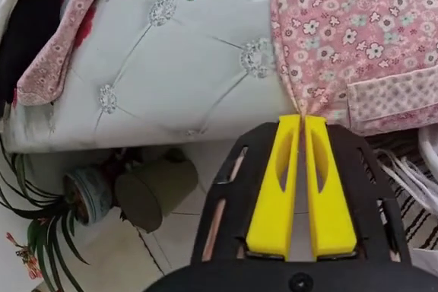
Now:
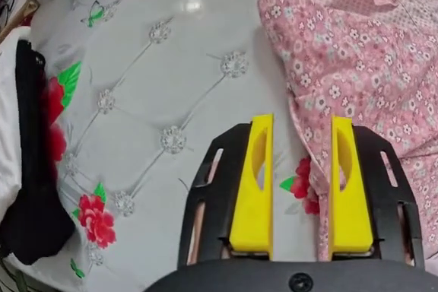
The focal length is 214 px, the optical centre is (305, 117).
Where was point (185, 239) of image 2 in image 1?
on the gripper
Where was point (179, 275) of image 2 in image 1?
on the gripper
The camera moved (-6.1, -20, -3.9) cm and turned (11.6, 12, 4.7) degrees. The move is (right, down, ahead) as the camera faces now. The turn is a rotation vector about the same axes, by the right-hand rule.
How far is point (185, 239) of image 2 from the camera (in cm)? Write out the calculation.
In image 1: it moves with the camera, so can't triangulate
Depth ≈ 6.0 cm
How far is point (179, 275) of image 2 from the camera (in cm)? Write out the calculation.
In image 1: it moves with the camera, so can't triangulate
Depth ≈ 4.4 cm
